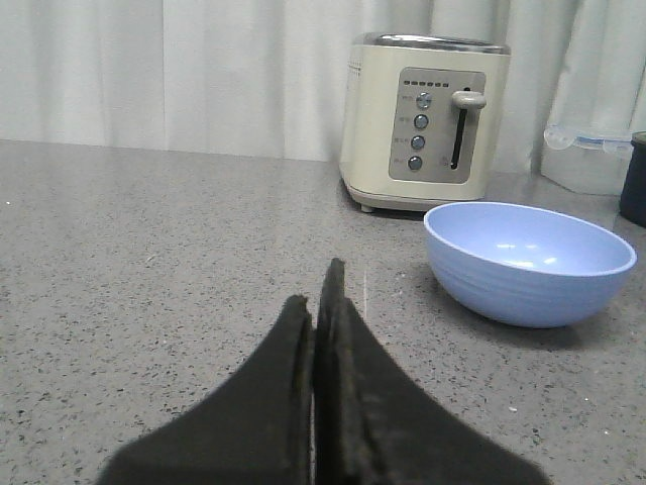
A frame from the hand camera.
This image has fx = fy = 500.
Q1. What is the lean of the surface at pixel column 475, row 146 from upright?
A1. around 1 deg

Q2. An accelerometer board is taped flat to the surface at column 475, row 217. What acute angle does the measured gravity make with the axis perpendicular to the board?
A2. around 65 deg

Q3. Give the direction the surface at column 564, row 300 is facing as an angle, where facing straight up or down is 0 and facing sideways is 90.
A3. around 76 deg

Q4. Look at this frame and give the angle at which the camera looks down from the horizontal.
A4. around 22 deg

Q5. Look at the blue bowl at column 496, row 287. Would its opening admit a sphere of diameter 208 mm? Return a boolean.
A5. false

